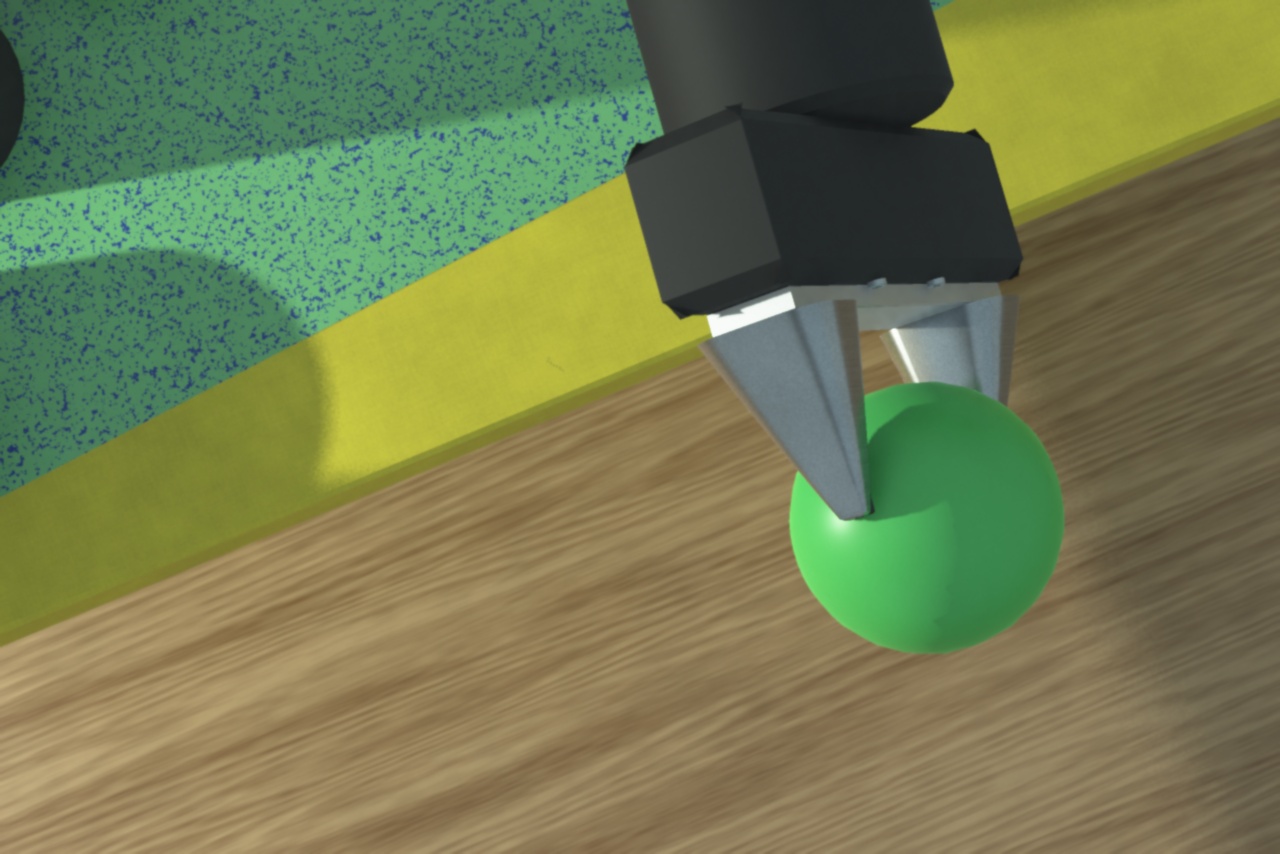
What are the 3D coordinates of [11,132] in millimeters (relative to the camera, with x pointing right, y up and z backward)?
(-225, 105, -908)

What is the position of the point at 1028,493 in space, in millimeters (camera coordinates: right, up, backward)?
(91, -16, -597)

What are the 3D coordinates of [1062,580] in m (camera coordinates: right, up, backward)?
(0.259, -0.094, -1.555)

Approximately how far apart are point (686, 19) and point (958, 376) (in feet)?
0.39

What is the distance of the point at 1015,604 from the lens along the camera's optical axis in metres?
0.60

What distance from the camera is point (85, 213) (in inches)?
35.92

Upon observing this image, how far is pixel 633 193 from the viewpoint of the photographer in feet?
1.90

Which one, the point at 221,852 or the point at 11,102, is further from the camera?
the point at 221,852

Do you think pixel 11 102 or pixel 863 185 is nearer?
pixel 863 185

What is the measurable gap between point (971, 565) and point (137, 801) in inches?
40.28

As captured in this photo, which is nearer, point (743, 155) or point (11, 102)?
point (743, 155)

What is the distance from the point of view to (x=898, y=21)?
0.61 meters

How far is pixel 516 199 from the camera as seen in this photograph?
0.92 meters

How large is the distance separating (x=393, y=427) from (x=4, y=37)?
0.648ft

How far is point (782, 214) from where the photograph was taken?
1.856 feet

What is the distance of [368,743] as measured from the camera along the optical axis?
1530mm

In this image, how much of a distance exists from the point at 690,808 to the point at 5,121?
759mm

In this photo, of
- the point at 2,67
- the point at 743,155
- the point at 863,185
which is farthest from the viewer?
the point at 2,67

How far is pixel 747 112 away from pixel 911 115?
7.9 cm

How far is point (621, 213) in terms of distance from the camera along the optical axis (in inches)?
36.09

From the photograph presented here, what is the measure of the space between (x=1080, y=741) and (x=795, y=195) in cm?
102.2

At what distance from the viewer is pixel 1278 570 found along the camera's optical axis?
61.38 inches

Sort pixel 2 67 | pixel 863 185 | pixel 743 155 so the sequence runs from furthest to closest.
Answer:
pixel 2 67 > pixel 863 185 > pixel 743 155
